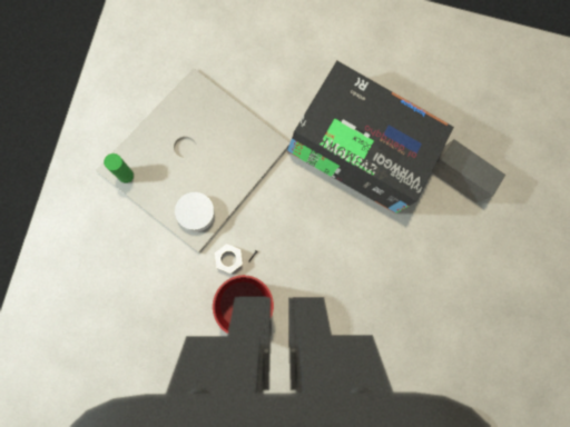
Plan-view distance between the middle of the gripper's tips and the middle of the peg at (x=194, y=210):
13.5 centimetres
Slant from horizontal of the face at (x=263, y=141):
0°
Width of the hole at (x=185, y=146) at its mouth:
3.0 centimetres
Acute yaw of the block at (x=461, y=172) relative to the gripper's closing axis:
35°
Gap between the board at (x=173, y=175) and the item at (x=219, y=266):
1.8 centimetres
